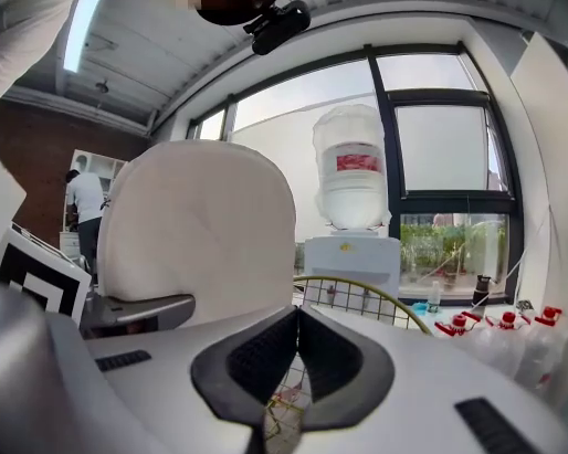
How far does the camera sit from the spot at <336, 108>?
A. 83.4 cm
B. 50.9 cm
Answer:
B
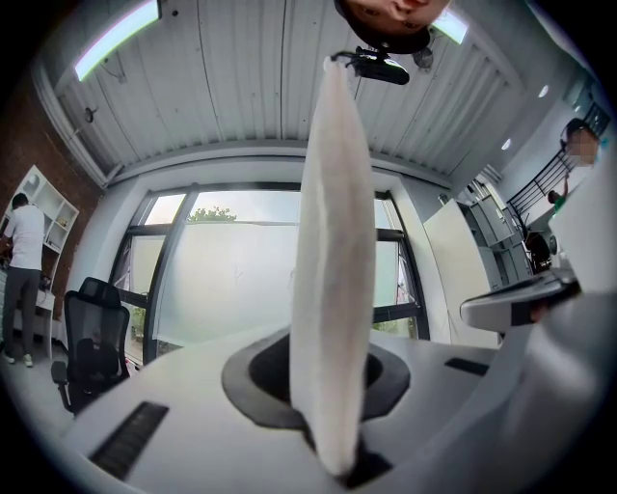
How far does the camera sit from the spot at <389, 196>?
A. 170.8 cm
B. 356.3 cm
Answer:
A
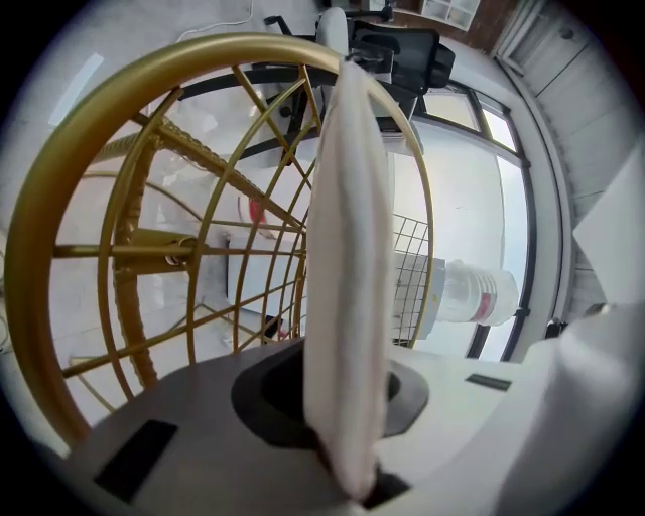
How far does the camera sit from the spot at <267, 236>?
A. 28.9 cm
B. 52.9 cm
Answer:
B
